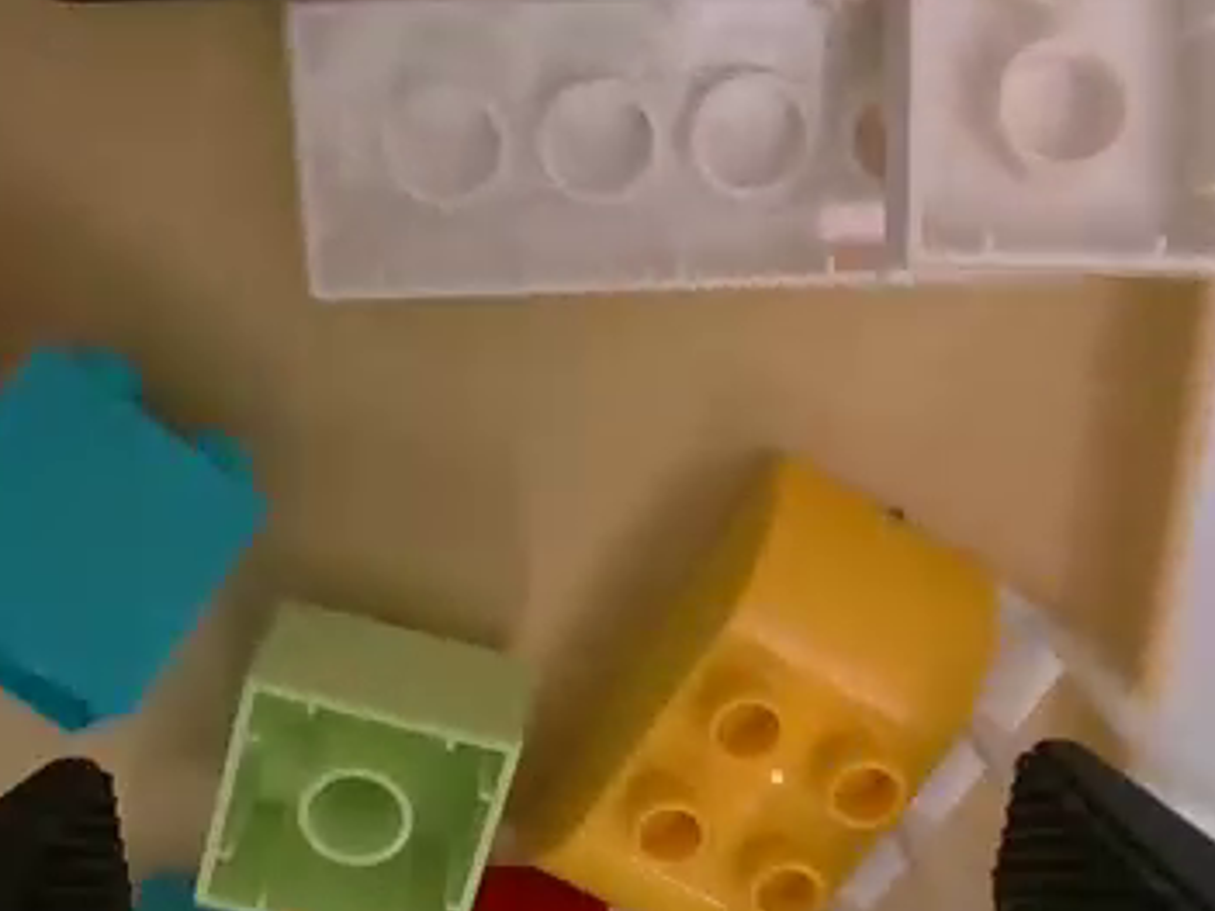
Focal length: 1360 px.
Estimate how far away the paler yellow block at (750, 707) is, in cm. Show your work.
Physical span ≈ 3.4 cm
Edges: (658, 641), (897, 813)
Apparent span = √((897 − 658)² + (813 − 641)²) = 294 px
Depth = focal length × physical span ÷ apparent span = 1360 × 3.4 ÷ 294 = 15.7 cm
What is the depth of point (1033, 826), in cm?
8.9
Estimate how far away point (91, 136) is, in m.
0.16
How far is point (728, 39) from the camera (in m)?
0.14
